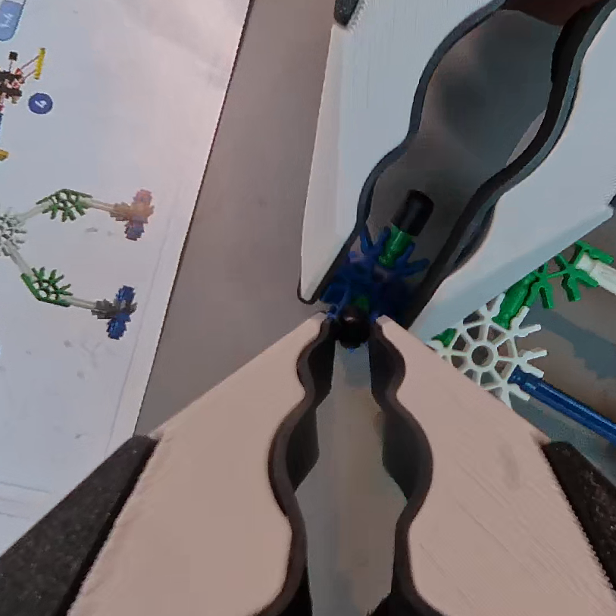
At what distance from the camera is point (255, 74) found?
21.3cm

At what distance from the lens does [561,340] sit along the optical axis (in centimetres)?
19.5

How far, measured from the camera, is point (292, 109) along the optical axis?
211 millimetres

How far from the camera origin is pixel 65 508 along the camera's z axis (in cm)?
8.4

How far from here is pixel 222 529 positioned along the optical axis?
0.079 m

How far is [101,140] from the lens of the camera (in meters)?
0.203
